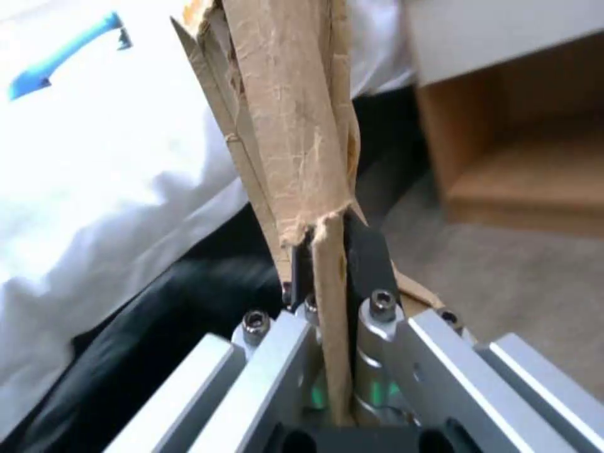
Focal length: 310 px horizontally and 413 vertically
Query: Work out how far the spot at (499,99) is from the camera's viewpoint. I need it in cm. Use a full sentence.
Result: The spot at (499,99) lies at roughly 79.7 cm from the camera.
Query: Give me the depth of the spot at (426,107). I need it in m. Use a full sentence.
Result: The depth of the spot at (426,107) is 0.675 m.
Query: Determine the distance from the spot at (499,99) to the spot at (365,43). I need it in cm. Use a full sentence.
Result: Between the spot at (499,99) and the spot at (365,43), the distance is 46.8 cm.
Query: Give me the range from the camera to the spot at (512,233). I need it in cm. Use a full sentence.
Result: Relative to the camera, the spot at (512,233) sits at a depth of 64.9 cm.
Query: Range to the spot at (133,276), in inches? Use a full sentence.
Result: Measured from the camera, the spot at (133,276) is 16.9 in away.
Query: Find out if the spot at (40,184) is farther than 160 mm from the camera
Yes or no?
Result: yes
